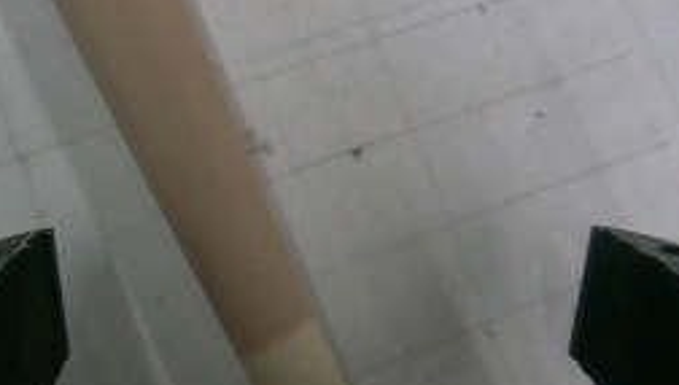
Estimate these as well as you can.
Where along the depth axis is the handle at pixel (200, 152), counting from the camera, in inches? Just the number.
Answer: 4.2
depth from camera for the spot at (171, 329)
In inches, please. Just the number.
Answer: 4.0
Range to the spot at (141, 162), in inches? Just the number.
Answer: 4.2
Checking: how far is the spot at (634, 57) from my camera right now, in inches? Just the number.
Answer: 5.2
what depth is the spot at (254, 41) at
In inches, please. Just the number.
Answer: 4.6
